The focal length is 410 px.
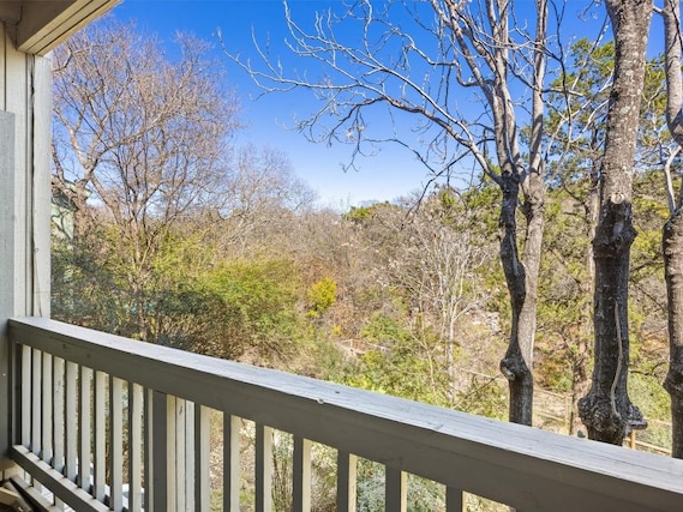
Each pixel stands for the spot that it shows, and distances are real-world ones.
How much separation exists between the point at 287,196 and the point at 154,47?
1739 mm

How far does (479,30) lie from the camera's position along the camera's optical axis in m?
1.71

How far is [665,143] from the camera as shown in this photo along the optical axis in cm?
115

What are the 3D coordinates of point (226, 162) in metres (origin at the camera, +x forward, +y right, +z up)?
(3.42, -0.95, 0.77)

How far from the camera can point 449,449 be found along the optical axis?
73 cm

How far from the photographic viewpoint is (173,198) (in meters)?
3.43

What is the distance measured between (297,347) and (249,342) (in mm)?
444

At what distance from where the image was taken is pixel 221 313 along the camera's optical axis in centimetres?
305

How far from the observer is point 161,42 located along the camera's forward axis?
10.8 ft

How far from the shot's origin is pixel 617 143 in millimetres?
1245

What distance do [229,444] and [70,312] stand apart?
2602mm

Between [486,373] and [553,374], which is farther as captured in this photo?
[486,373]

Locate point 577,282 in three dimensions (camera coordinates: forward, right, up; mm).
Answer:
(1458, 854, -95)

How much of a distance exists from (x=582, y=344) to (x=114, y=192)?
353 cm

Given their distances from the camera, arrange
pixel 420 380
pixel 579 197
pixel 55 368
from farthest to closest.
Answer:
pixel 420 380
pixel 55 368
pixel 579 197

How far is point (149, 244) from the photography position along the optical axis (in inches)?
134

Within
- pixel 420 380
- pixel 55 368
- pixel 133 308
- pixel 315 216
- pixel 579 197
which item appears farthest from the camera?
pixel 133 308

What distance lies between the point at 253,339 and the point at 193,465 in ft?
5.56

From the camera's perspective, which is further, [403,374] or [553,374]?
[403,374]

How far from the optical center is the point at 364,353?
233 centimetres

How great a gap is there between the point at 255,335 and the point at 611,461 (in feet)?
8.30

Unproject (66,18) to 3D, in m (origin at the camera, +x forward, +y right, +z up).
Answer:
(1.79, -1.18, 1.02)

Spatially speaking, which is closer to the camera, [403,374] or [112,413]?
[112,413]
